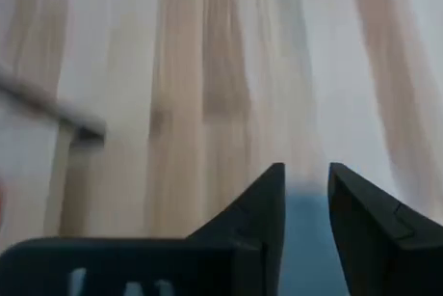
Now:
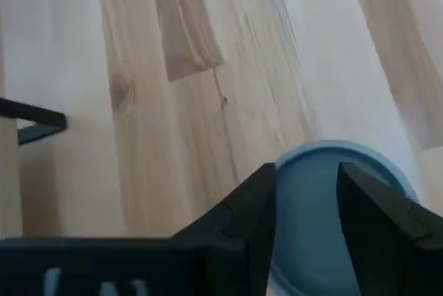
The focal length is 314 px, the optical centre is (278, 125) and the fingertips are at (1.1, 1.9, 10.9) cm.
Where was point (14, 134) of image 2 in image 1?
[67, 147]
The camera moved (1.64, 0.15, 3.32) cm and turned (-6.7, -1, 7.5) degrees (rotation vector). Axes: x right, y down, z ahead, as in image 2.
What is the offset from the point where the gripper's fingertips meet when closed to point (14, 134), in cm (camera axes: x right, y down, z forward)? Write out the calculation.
In image 1: (67, 147)
Lens distortion: small
Without the rotation = (67, 147) rotated by (6.7, 1, -7.5) degrees = (78, 137)
Parallax in x = 78 - 14 = 64 px
Pixels from centre = 78 - 278 = -200 px
Depth = (focal length * move right - pixels from centre * move ahead) / parallax = (314 * 1.64 - (-200) * 3.32) / 64 = (514.96 - (-664)) / 64 = 1178.96 / 64 = 18.4 cm
Right of the camera ~ -15.7 cm
Down from the camera ~ 0.6 cm
From the fingertips = (right, down, depth) - fingertips = (-15.7, 0.6, 18.4) - (1.1, 1.9, 10.9) = (-16.8, -1.3, 7.5) cm
Between the fingers? no
